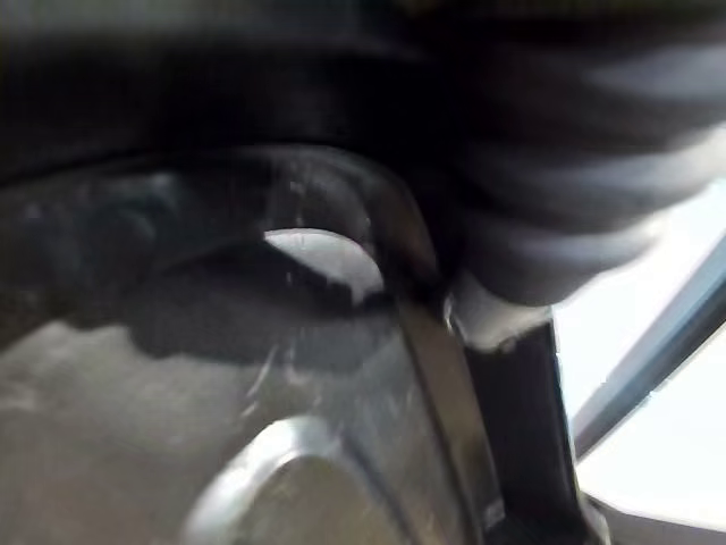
How far is the surface at (110, 94) from where the picture was taken? (Unit: m) Roughly is fine. Tell me briefly. -> Maybe 0.05 m.
How far is the surface at (104, 320) from where the picture was taken? (Unit: m) Roughly is fine. Tell me briefly. -> Maybe 0.06 m.
How far is the surface at (404, 492) from where the picture was taken? (Unit: m) Roughly is fine. Tell me briefly. -> Maybe 0.13 m.
How far is the surface at (327, 206) from where the picture was taken? (Unit: m) Roughly is fine. Tell me briefly. -> Maybe 0.08 m.
